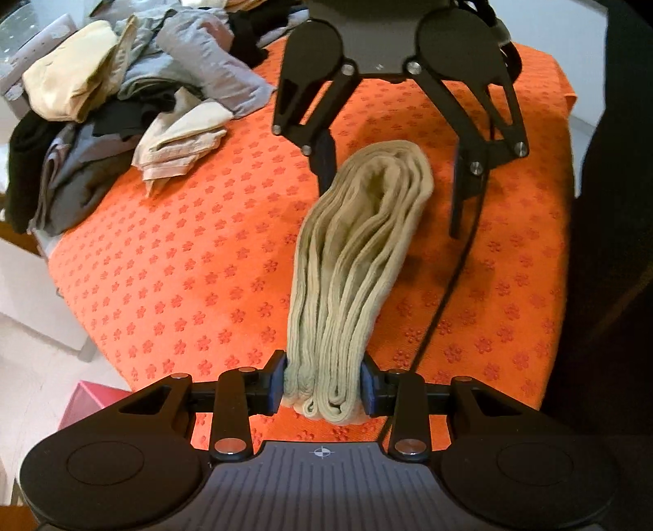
- the spot at pixel 93,348 z distance from camera: 107 cm.
- estimated depth of the spot at pixel 111,213: 32 cm.
- the spot at pixel 180,110 depth from viewpoint: 32 cm.
- less depth (the spot at pixel 528,158 vs the spot at pixel 415,201): The spot at pixel 415,201.
- the spot at pixel 97,286 distance from viewpoint: 26 cm.
- the spot at pixel 136,402 distance from lens: 7 cm.
